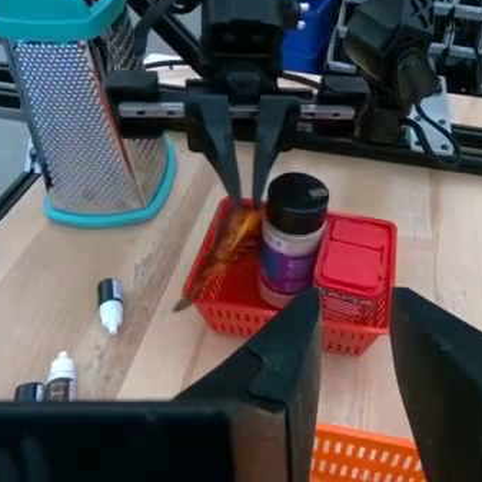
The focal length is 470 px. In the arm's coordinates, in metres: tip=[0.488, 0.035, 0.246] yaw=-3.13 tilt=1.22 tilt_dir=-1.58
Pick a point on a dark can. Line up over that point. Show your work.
Dark can: pixel (295, 232)
Where the gripper would land: below the image
Offset right in the image ≈ -0.013 m
Offset up in the image ≈ 0.168 m
Image right, in the arm's axes = (cos(yaw), sin(yaw)) = (cos(-3.13), sin(-3.13)) = (-1.000, -0.012)
Image up, in the arm's axes = (-sin(yaw), cos(yaw)) = (0.012, -1.000)
Move = offset right · image right + offset up · image up = -0.013 · (-1.000, -0.012) + 0.168 · (0.012, -1.000) = (0.015, -0.168) m
Target = tip + move = (0.488, 0.035) + (0.015, -0.168) = (0.503, -0.133) m
Length of the move = √(0.015² + (-0.168)²) = 0.169 m
Lined up to begin with (within 0.02 m)? 0.169 ≥ 0.02, so no
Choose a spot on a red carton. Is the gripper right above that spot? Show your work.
Red carton: pixel (356, 255)
Where the gripper would land: below the image
Offset right in the image ≈ 0.032 m
Offset up in the image ≈ 0.167 m
Image right, in the arm's axes = (cos(yaw), sin(yaw)) = (cos(-3.13), sin(-3.13)) = (-1.000, -0.012)
Image up, in the arm's axes = (-sin(yaw), cos(yaw)) = (0.012, -1.000)
Move = offset right · image right + offset up · image up = 0.032 · (-1.000, -0.012) + 0.167 · (0.012, -1.000) = (-0.030, -0.167) m
Target = tip + move = (0.488, 0.035) + (-0.030, -0.167) = (0.458, -0.132) m
Length of the move = √((-0.030)² + (-0.167)²) = 0.170 m
Lined up (within 0.02 m)? 0.170 ≥ 0.02, so no
